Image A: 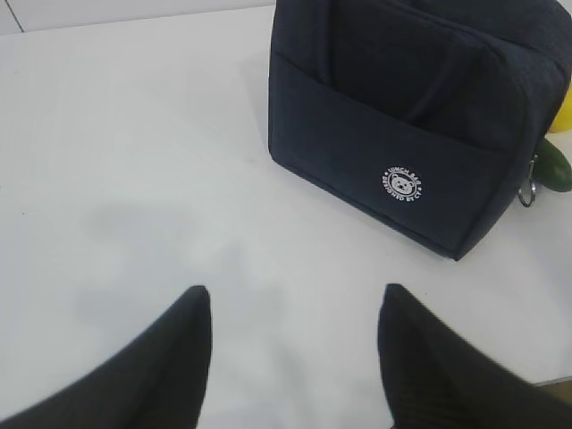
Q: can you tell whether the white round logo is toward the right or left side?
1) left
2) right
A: 2
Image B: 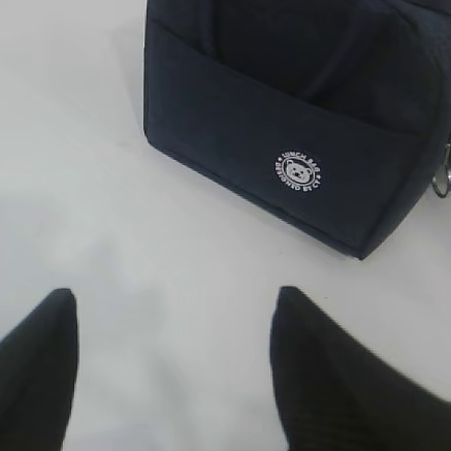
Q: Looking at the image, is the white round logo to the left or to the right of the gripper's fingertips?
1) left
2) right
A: 2
